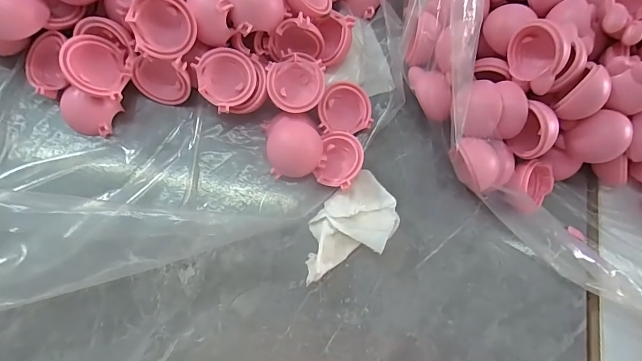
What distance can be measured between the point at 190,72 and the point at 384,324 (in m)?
0.163

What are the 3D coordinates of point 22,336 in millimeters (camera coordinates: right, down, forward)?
(-139, 72, 175)

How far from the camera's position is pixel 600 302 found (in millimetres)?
214

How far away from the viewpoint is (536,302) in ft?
0.694

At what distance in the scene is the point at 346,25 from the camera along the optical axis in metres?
0.198

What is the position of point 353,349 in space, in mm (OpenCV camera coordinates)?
(17, 87, 193)

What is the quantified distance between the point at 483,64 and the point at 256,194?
140 mm

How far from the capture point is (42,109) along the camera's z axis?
19.8cm

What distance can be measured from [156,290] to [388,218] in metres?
0.122

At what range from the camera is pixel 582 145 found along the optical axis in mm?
196

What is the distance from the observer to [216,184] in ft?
0.660

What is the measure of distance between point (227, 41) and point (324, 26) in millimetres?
57

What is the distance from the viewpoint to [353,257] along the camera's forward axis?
0.203 metres

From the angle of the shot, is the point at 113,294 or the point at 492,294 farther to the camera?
the point at 492,294

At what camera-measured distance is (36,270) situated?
0.584 feet

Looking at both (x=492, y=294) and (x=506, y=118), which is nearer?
(x=506, y=118)

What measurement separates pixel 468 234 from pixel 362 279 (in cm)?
6.7

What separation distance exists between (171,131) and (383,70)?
125mm

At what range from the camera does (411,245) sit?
0.208m

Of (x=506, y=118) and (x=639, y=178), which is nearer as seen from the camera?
(x=506, y=118)

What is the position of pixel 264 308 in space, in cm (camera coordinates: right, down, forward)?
(-2.9, 6.5, 19.2)
